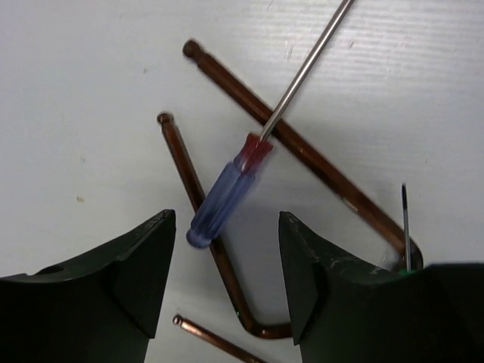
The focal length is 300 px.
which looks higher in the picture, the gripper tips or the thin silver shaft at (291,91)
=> The thin silver shaft at (291,91).
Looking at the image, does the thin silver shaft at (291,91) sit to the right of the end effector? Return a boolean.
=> True
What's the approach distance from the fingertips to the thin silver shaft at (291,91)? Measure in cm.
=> 5.1 centimeters.
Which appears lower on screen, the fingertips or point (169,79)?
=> The fingertips.
